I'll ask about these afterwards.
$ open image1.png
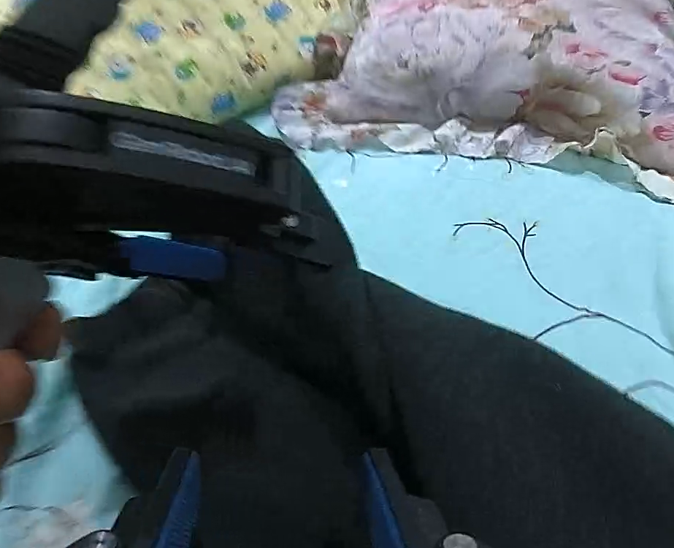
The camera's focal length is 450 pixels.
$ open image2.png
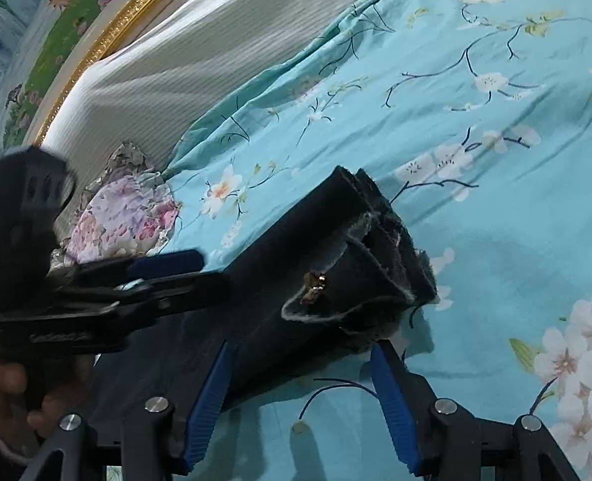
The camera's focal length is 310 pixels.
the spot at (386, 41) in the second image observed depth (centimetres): 42.0
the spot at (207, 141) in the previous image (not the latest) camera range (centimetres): 10.7
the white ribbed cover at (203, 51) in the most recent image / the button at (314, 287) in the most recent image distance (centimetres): 61.2
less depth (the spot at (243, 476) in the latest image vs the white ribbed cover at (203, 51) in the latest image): spot at (243, 476) in the latest image
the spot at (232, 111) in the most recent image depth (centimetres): 58.9
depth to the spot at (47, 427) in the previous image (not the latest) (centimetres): 22.5
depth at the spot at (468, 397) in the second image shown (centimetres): 9.0
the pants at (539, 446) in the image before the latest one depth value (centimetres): 13.1
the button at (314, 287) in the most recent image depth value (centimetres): 12.3
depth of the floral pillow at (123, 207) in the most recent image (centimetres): 58.1
